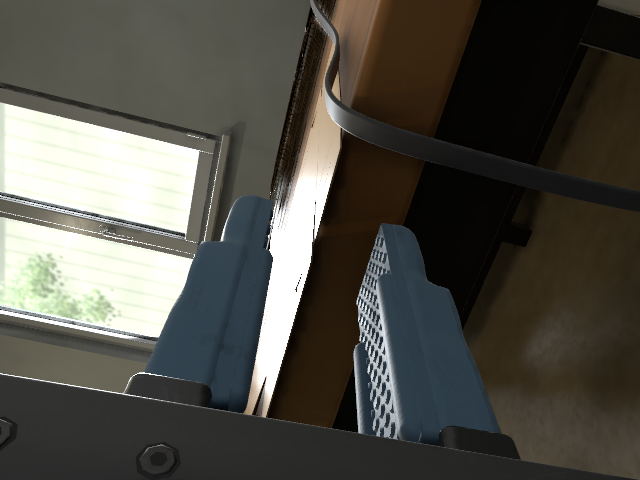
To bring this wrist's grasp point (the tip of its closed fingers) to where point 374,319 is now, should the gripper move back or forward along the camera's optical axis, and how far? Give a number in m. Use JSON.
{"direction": "back", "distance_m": 0.024}

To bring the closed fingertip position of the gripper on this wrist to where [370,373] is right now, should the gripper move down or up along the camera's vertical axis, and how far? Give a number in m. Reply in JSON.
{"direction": "down", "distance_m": 0.028}

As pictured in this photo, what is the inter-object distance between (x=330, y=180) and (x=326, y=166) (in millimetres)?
26

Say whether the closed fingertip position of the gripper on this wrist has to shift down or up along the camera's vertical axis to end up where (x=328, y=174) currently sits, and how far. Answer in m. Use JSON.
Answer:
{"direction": "up", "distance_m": 0.025}

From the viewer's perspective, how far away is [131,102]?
2017 mm

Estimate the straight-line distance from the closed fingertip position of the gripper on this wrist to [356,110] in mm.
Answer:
44

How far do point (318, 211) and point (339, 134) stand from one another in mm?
27

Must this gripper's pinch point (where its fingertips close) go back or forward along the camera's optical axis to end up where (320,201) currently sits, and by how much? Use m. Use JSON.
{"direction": "forward", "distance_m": 0.020}

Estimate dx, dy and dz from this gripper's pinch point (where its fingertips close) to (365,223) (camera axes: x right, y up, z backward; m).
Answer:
(0.016, 0.009, -0.017)

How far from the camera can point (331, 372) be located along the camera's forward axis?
196 millimetres

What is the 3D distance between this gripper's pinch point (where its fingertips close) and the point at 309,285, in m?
0.030

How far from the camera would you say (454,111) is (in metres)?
0.209

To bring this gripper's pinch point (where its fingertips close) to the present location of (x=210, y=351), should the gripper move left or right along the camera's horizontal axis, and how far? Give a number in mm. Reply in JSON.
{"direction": "left", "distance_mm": 18}

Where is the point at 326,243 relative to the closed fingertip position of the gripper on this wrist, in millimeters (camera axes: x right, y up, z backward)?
(3, 2, -20)

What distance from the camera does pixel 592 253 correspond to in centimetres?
123.4

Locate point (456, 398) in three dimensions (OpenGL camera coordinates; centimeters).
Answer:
(2.4, -2.8, -9.0)

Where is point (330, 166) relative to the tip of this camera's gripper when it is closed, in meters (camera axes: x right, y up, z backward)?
(0.004, 0.027, -0.013)

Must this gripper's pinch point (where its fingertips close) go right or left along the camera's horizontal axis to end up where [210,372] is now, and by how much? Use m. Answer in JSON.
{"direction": "left", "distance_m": 0.017}

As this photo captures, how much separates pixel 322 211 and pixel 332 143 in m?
0.031

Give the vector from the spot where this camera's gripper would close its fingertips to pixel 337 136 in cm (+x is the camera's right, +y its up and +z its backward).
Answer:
(0.6, 3.7, -1.3)
